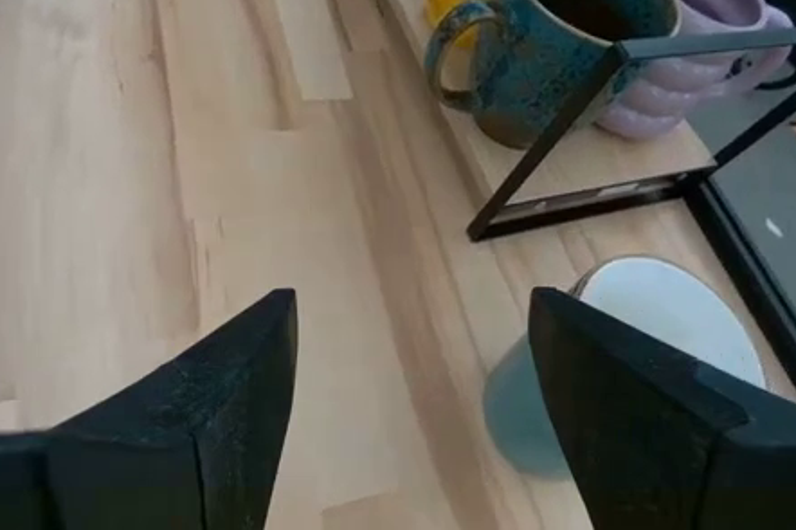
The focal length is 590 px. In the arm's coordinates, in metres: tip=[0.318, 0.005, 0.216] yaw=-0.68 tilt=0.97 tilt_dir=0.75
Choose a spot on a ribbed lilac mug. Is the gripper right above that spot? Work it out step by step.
Ribbed lilac mug: pixel (723, 6)
Going straight down, the gripper lands at: (289, 494)
Gap right in the picture ≈ 0.244 m
Gap up in the picture ≈ 0.276 m
Picture right, in the arm's axes = (cos(yaw), sin(yaw)) = (cos(-0.68), sin(-0.68)) = (0.778, -0.629)
Picture up, in the arm's axes = (-sin(yaw), cos(yaw)) = (0.629, 0.778)
Move = gap right · picture right + gap up · picture up = 0.244 · (0.778, -0.629) + 0.276 · (0.629, 0.778) = (0.363, 0.061) m
New position = tip + move = (0.318, 0.005) + (0.363, 0.061) = (0.681, 0.066) m
Distance to move = √(0.363² + 0.061²) = 0.368 m
Lined up (within 0.02 m)? 0.368 ≥ 0.02, so no
